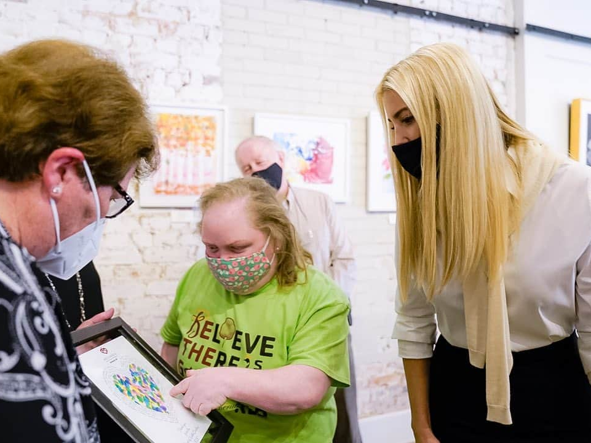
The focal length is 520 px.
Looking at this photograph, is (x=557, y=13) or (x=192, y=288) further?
(x=557, y=13)

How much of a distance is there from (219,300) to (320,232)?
1.59 meters

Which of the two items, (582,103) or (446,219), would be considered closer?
(446,219)

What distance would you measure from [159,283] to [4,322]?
250 cm

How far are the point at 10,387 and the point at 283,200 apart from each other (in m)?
2.44

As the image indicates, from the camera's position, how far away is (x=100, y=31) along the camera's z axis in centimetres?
291

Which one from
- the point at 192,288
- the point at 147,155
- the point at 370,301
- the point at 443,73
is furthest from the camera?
the point at 370,301

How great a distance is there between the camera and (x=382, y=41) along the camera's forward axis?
3637mm

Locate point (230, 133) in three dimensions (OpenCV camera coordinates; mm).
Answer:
(-405, -550, 3248)

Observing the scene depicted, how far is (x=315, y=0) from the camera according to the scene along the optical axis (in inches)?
135

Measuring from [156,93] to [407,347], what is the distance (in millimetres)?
2213

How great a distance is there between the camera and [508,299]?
49.5 inches

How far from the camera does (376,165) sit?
11.9 feet

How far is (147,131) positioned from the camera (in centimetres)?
85

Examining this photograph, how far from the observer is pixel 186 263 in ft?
10.3

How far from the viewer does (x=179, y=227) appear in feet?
10.3

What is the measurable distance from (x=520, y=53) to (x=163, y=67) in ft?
8.99

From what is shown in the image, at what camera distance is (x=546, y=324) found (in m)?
1.24

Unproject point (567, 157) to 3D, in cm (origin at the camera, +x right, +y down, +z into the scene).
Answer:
(65, -15, 126)

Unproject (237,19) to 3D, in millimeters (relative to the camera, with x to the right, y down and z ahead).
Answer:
(-361, -1245, 3227)

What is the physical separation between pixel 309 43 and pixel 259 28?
0.35 metres

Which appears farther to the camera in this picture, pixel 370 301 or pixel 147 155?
pixel 370 301

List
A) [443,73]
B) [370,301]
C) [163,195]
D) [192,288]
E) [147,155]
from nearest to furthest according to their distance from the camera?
[147,155] < [443,73] < [192,288] < [163,195] < [370,301]
